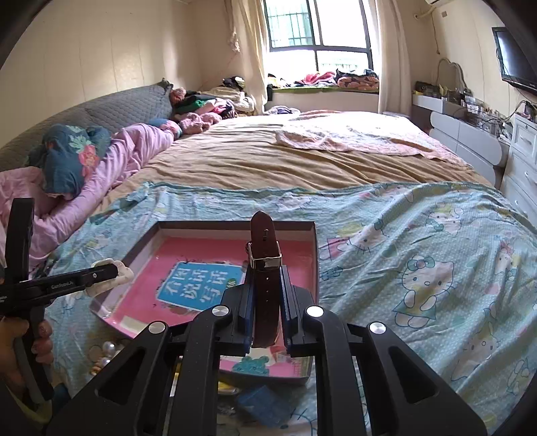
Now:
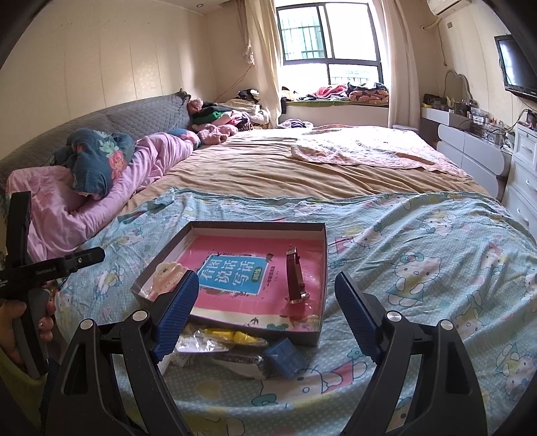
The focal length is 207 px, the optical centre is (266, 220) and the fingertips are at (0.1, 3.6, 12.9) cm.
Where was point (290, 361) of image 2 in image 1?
[270, 411]
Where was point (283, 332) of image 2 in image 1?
[259, 378]
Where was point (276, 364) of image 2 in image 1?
[251, 415]
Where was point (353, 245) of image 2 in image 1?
[351, 248]
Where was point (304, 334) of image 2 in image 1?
[287, 379]
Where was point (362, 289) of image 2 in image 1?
[363, 307]
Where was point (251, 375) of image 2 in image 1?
[223, 422]
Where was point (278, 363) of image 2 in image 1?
[255, 414]
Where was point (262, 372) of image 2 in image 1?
[236, 421]
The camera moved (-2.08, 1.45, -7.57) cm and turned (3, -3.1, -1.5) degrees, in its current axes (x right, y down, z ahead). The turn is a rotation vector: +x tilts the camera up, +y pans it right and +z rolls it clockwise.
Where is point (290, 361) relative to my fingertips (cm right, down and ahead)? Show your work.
Match in image 1: (270, 411)
Lens distortion: too large to triangulate
Depth ≈ 18.4 cm
Right of the camera ≈ 2.6 cm
Down from the camera ≈ 15.3 cm
Offset = (right, down, depth) - fingertips = (2.6, 15.3, 18.4) - (0.1, 3.6, 12.9) = (2.5, 11.7, 5.5) cm
If I closed now, would that point be between the fingertips? no
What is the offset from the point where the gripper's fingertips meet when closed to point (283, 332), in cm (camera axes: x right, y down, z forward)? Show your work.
Match in image 1: (259, 378)
Lens distortion: too large to triangulate
Depth ≈ 20.8 cm
Right of the camera ≈ 1.8 cm
Down from the camera ≈ 12.7 cm
Offset = (right, down, depth) - fingertips = (1.8, 12.7, 20.8) - (0.1, 3.6, 12.9) = (1.7, 9.1, 7.9) cm
If I closed now, would that point be between the fingertips? no
